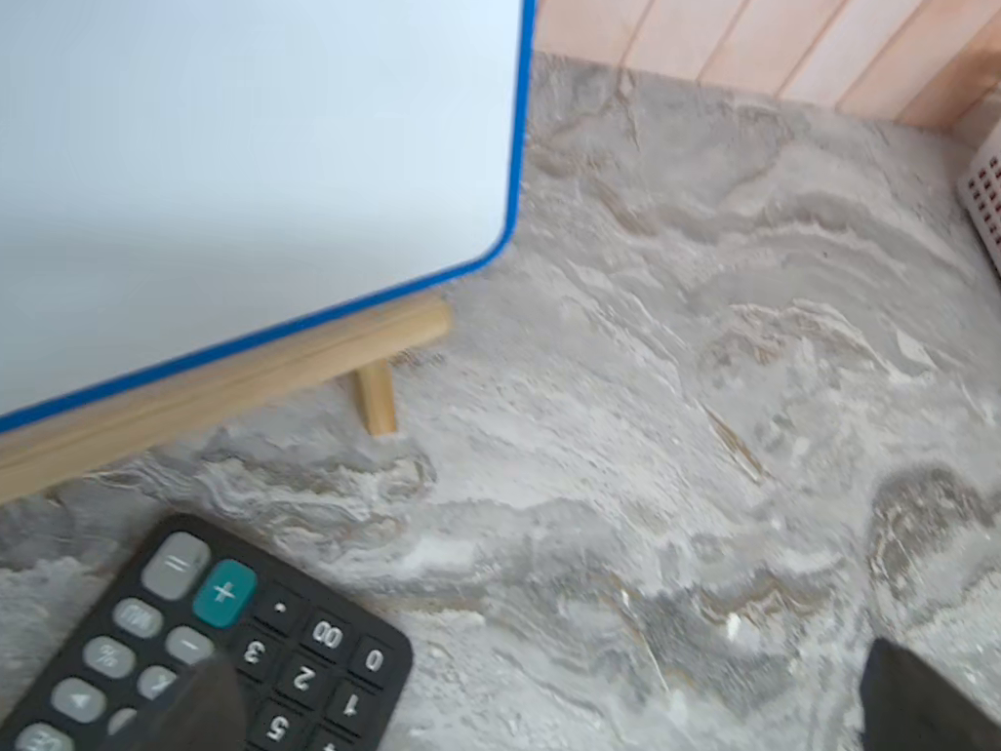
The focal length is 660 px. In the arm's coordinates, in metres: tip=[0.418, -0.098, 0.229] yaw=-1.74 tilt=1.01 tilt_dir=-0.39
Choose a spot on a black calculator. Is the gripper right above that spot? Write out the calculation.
Black calculator: at (205, 596)
Spot straight below the gripper: (382, 690)
Offset right in the picture ≈ -0.071 m
Offset up in the picture ≈ 0.029 m
Picture right, in the arm's axes = (cos(yaw), sin(yaw)) = (cos(-1.74), sin(-1.74)) = (-0.168, -0.986)
Picture up, in the arm's axes = (-sin(yaw), cos(yaw)) = (0.986, -0.168)
Move = offset right × picture right + offset up × picture up = -0.071 × (-0.168, -0.986) + 0.029 × (0.986, -0.168) = (0.041, 0.065) m
New position = tip + move = (0.418, -0.098) + (0.041, 0.065) = (0.459, -0.033) m
Length of the move = √(0.041² + 0.065²) = 0.077 m
Lined up (within 0.02 m)? 0.077 ≥ 0.02, so no
